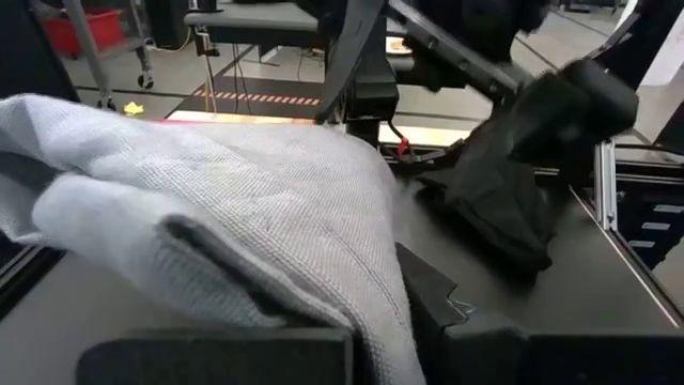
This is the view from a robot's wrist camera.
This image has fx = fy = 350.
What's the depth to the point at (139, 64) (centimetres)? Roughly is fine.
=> 318 cm
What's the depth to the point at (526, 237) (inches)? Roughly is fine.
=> 16 in
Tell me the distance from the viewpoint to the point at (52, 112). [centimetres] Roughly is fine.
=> 9 cm
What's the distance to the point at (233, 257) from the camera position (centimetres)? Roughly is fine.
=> 7 cm
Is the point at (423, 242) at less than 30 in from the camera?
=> yes
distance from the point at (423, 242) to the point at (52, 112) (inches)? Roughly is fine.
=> 16 in
